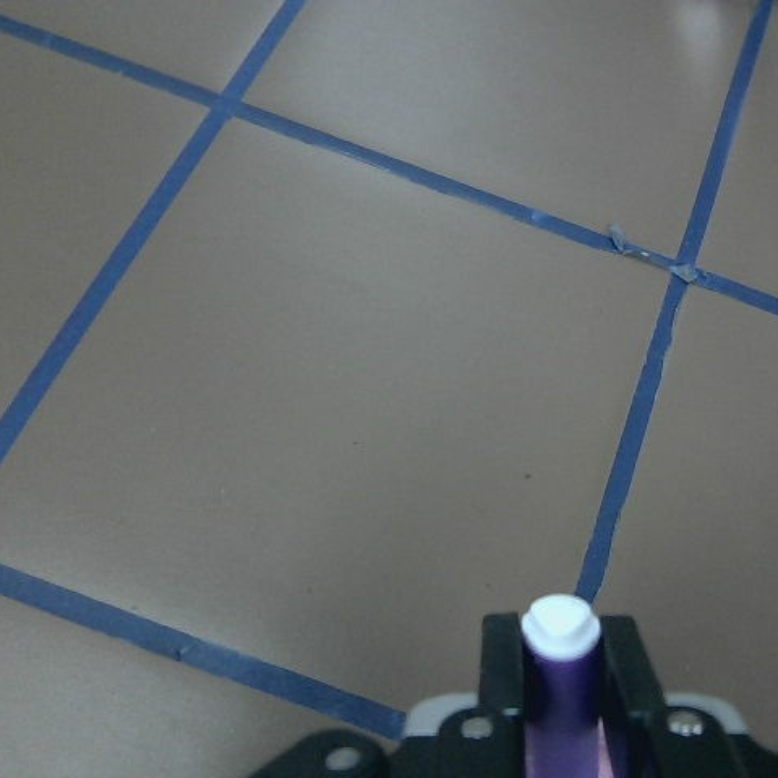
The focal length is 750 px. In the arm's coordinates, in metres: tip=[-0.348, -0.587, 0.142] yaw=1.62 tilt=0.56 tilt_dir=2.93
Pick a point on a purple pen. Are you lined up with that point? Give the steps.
Purple pen: pixel (558, 624)
Spot straight below the gripper: (558, 661)
Offset right in the image ≈ -0.005 m
Offset up in the image ≈ 0.005 m
Image right, in the arm's axes = (cos(yaw), sin(yaw)) = (cos(1.62), sin(1.62)) = (-0.049, 0.999)
Image up, in the arm's axes = (-sin(yaw), cos(yaw)) = (-0.999, -0.049)
Move = offset right × image right + offset up × image up = -0.005 × (-0.049, 0.999) + 0.005 × (-0.999, -0.049) = (-0.005, -0.005) m
Target = tip + move = (-0.348, -0.587) + (-0.005, -0.005) = (-0.353, -0.592) m
Distance to move = √((-0.005)² + (-0.005)²) = 0.007 m
Lined up (within 0.02 m)? 0.007 < 0.02, so yes
